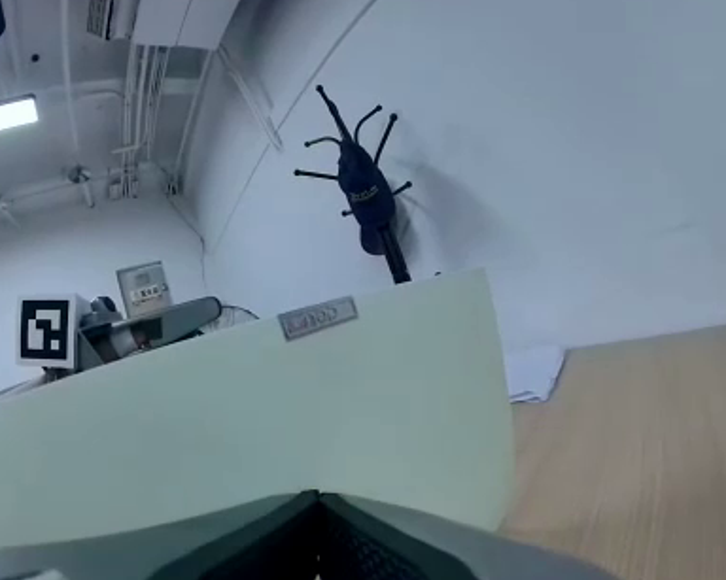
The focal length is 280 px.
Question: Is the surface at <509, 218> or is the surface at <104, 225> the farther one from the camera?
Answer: The surface at <104, 225>.

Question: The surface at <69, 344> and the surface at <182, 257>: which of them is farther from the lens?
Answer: The surface at <182, 257>.

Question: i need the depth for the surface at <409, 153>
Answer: 99.1 cm.

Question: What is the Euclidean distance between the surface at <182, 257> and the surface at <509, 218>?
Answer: 284.6 cm.

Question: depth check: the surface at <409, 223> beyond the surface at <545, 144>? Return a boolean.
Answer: True

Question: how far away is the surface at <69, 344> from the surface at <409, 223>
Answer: 101.5 cm.

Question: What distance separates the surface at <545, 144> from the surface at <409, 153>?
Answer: 43.8 cm.

